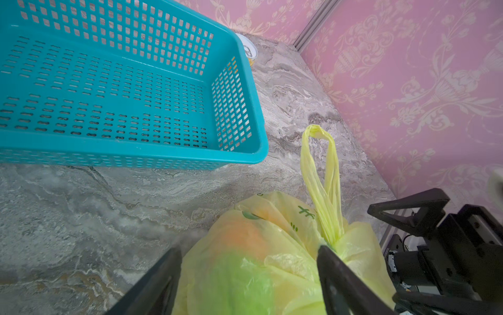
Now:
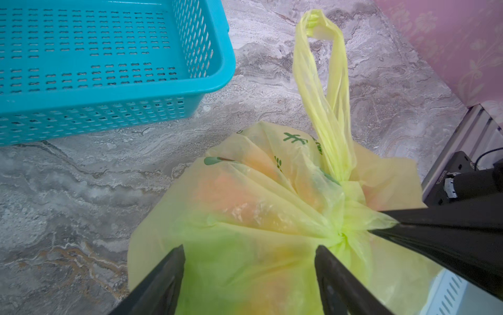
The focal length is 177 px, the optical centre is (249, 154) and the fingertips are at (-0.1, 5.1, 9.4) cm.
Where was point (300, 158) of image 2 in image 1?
[313, 230]
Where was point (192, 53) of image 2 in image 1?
[227, 125]
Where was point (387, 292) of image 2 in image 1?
out of view
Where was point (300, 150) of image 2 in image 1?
[312, 224]
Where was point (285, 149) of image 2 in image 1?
[301, 220]
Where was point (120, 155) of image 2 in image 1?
[152, 191]
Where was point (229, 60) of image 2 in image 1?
[266, 145]
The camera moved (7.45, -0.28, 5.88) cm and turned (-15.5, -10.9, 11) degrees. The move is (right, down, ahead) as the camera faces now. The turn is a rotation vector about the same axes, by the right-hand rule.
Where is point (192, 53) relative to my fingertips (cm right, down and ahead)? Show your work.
Match in image 1: (227, 125)
Lens distortion: small
Corrected for the turn = (227, 125) rotated by (15.5, 10.9, -11) degrees = (250, 75)
Disparity in x = 250 − 192 = 58 px
Pixels from centre = 250 − 249 = 1 px
Depth = (focal length × move right − pixels from centre × move ahead) / disparity = (177 × 7.45 − 1 × 5.88) / 58 = (1318.65 − 5.88) / 58 = 1312.77 / 58 = 22.6 cm
Right of the camera ≈ -7.3 cm
Down from the camera ≈ -12.0 cm
Offset = (right, down, depth) − fingertips = (-7.3, -12.0, 22.6) − (-0.1, 5.1, 9.4) = (-7.2, -17.1, 13.2) cm
If I closed now, would that point be between the fingertips? no
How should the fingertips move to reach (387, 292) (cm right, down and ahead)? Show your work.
Match in image 1: out of view, so can't triangulate
Estimated depth ≈ 10.9 cm
Right of the camera ≈ 8.5 cm
Down from the camera ≈ 8.0 cm
Offset = (right, down, depth) − fingertips = (8.5, 8.0, 10.9) − (-0.1, 5.1, 9.4) = (8.6, 2.9, 1.5) cm
If I closed now, would that point be between the fingertips? no
